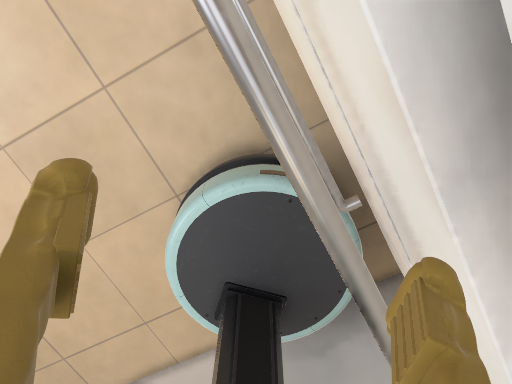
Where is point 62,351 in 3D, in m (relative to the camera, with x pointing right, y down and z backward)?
(-0.583, 0.480, -1.232)

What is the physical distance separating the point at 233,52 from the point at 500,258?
0.596 ft

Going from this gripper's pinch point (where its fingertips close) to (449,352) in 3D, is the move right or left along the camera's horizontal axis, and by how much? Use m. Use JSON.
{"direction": "right", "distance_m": 0.048}

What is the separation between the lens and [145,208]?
1035 mm

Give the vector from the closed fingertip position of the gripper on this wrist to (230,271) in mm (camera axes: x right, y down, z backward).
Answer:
(-53, 151, -734)

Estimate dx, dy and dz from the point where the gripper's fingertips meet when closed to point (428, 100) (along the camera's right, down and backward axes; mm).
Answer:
(62, -50, -10)

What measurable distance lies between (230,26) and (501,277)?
195 mm

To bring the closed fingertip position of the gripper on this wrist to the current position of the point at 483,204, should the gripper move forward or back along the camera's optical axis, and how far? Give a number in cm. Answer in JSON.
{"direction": "forward", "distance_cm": 2.6}

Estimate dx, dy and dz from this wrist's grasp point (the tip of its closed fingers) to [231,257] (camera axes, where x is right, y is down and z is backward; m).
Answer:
(-0.050, 0.119, -0.720)

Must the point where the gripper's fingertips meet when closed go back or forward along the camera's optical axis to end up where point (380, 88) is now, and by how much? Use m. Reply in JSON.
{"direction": "forward", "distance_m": 0.032}

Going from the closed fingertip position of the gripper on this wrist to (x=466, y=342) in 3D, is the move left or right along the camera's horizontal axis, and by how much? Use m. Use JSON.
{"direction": "right", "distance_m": 0.056}

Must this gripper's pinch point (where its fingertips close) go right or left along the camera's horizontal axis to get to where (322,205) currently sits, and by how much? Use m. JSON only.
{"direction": "right", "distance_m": 0.049}

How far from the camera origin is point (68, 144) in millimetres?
968

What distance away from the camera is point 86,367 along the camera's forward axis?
49.53 inches

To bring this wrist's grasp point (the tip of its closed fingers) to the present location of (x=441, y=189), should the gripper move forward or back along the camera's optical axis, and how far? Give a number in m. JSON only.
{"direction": "forward", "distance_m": 0.024}

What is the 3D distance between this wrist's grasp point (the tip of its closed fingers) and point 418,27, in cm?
9.0

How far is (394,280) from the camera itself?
3.579 feet

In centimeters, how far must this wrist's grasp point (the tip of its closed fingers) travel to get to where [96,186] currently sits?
5.2

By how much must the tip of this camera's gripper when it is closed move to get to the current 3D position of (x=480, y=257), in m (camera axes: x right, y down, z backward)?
(0.095, 0.009, -0.036)

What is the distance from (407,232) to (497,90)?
22.1 cm
